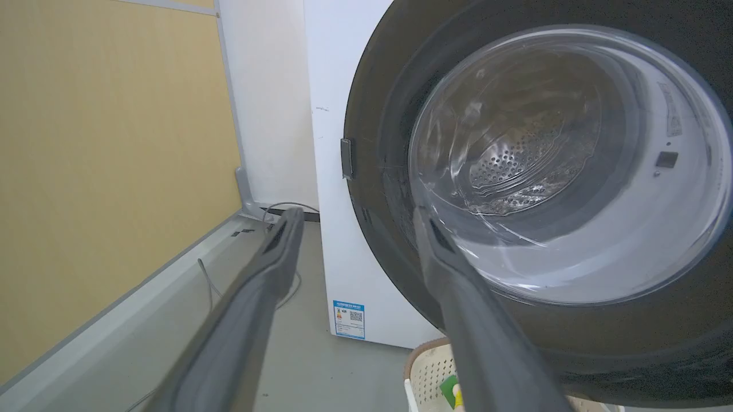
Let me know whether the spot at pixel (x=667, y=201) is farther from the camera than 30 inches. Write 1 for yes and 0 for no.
0
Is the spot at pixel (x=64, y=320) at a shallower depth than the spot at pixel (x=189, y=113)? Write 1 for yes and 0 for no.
1
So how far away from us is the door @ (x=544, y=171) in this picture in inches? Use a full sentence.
Measured from the camera, the door @ (x=544, y=171) is 16.9 inches away.
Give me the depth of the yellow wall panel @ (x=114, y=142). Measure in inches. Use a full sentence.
The depth at the yellow wall panel @ (x=114, y=142) is 25.9 inches.
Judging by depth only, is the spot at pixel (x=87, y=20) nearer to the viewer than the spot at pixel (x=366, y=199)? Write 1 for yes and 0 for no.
0
